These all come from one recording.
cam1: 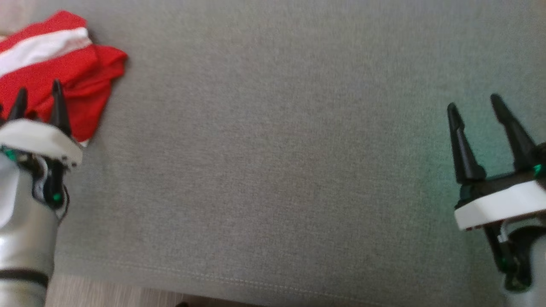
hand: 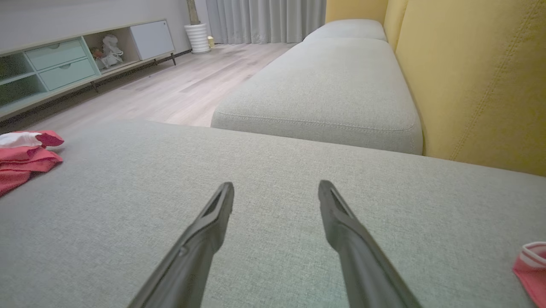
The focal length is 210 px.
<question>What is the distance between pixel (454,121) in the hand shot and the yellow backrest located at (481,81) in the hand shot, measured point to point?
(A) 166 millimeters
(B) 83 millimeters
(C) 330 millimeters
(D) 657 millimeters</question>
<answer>(B)</answer>
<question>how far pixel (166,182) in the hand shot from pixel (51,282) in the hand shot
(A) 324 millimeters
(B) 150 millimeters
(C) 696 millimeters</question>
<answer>(B)</answer>
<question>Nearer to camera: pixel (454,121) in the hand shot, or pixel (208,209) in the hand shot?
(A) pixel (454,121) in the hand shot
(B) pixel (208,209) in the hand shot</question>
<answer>(B)</answer>
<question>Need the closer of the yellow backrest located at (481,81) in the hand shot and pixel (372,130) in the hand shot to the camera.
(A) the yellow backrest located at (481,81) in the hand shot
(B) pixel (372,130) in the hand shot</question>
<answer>(A)</answer>
